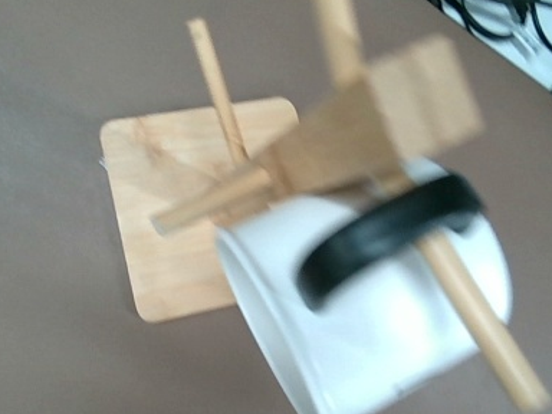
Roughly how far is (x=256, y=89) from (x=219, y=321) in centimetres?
19.8

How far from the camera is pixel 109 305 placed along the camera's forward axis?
0.44 m

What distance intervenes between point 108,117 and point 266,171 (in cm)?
25.1

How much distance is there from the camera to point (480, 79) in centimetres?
54.2

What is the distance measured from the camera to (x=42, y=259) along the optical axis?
431 millimetres

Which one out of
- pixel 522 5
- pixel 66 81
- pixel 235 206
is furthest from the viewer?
pixel 522 5

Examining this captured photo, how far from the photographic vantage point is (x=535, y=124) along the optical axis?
1.818 feet

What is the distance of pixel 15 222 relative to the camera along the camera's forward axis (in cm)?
42.9

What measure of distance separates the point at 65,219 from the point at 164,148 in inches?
3.74

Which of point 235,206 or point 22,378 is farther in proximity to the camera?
point 22,378

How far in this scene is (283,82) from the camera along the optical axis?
0.49m

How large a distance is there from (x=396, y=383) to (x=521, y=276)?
39.9 centimetres

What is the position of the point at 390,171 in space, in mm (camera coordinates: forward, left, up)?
(162, -33, 10)

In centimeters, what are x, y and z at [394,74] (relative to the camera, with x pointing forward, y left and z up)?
(13.9, -2.9, 3.2)

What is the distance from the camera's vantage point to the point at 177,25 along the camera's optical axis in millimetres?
474

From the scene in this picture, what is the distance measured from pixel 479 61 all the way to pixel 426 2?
0.08 metres

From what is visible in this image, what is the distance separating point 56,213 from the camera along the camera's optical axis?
0.44 meters

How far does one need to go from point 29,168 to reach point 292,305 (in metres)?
0.33

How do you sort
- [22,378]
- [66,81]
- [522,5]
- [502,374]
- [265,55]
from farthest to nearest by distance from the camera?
1. [522,5]
2. [265,55]
3. [66,81]
4. [22,378]
5. [502,374]

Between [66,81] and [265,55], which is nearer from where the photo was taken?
[66,81]

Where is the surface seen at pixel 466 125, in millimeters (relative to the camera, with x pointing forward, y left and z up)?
(143, -48, 20)

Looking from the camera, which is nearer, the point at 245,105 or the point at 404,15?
the point at 245,105

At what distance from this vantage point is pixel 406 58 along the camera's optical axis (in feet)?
0.46
